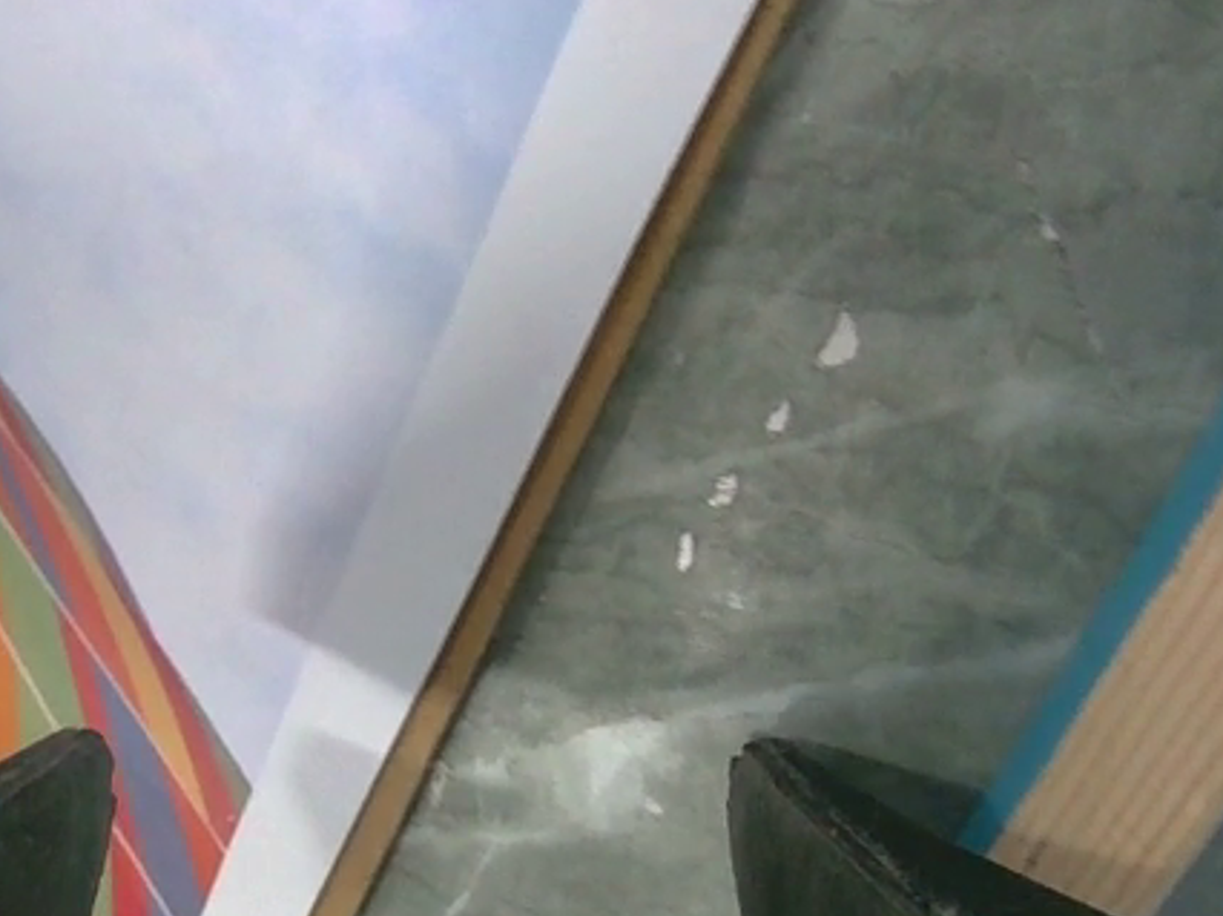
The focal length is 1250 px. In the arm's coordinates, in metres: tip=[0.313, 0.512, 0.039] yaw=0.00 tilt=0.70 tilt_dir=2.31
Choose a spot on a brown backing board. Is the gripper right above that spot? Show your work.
Brown backing board: pixel (693, 170)
Going straight down, the gripper lands at: (502, 693)
Offset right in the picture ≈ 0.022 m
Offset up in the picture ≈ 0.066 m
Picture right, in the arm's axes = (cos(yaw), sin(yaw)) = (cos(0.00), sin(0.00)) = (1.000, 0.000)
Picture up, in the arm's axes = (-sin(yaw), cos(yaw)) = (0.000, 1.000)
Move = offset right × picture right + offset up × picture up = 0.022 × (1.000, 0.000) + 0.066 × (0.000, 1.000) = (0.022, 0.066) m
New position = tip + move = (0.313, 0.512) + (0.022, 0.066) = (0.335, 0.578) m
Distance to move = √(0.022² + 0.066²) = 0.070 m
Lined up (within 0.02 m)? 0.070 ≥ 0.02, so no
